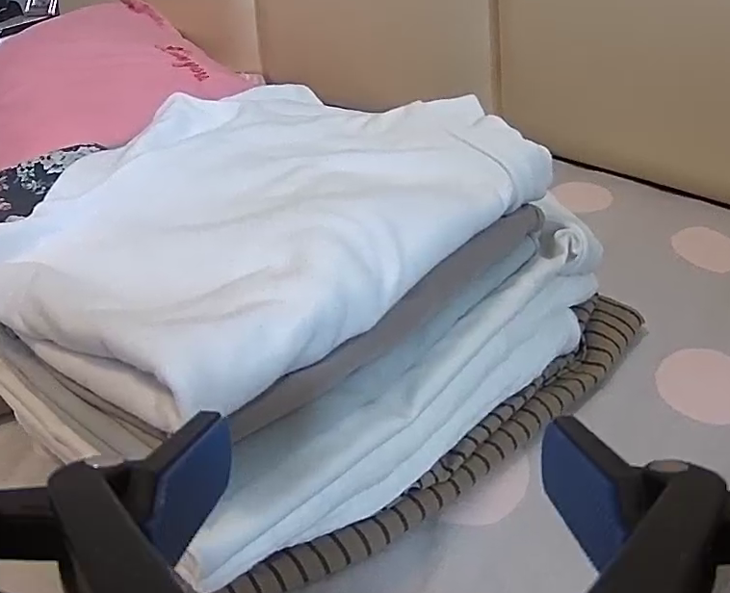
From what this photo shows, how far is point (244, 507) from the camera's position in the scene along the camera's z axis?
320mm

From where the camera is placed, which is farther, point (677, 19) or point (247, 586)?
point (677, 19)

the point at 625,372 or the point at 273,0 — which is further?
the point at 273,0

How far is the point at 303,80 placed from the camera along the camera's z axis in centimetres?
114.3

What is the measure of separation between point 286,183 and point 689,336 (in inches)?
12.45

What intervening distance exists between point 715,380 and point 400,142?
0.27 meters

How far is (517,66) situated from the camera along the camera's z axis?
84.8 cm

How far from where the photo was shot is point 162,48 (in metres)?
1.02

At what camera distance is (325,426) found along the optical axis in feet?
1.18

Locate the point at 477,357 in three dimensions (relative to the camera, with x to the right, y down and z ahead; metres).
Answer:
(0.065, 0.036, 0.418)

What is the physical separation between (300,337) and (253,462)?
0.07m

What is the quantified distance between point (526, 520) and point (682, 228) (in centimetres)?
40.8

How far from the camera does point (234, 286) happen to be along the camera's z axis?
33.0cm

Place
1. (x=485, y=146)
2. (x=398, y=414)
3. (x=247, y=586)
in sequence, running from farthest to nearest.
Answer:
1. (x=485, y=146)
2. (x=398, y=414)
3. (x=247, y=586)

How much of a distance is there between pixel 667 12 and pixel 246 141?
1.609ft

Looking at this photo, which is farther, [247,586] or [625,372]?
[625,372]

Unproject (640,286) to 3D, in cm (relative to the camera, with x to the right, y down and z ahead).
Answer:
(23.0, -0.7, 57.3)

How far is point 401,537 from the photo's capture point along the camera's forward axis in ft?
1.23

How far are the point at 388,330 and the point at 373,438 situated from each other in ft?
0.19

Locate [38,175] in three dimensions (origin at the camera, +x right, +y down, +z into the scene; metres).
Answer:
(-0.318, -0.114, 0.645)

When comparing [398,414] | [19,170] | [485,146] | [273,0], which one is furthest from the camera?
[273,0]

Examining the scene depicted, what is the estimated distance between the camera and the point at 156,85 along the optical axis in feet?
3.01

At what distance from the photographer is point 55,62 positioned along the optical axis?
100.7 centimetres
